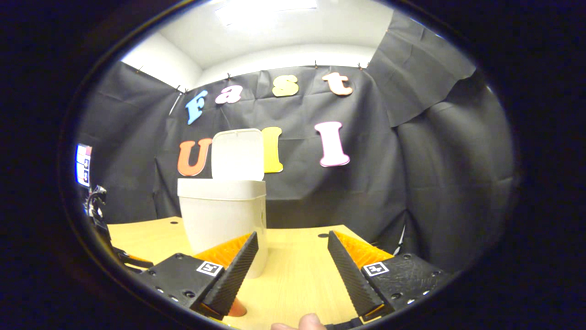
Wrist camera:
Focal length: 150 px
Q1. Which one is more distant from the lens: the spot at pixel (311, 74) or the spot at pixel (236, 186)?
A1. The spot at pixel (311, 74)

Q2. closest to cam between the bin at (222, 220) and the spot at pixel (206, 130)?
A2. The bin at (222, 220)

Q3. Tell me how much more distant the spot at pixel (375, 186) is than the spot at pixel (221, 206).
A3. Around 18.6 inches

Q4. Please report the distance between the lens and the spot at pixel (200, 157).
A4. Around 33.8 inches

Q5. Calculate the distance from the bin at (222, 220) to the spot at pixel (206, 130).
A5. Around 36.6 inches

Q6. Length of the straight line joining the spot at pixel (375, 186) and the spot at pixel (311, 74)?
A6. Around 40.6 inches

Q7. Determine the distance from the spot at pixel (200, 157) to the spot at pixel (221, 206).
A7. Around 31.6 inches

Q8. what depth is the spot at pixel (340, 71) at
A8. Around 34.1 inches

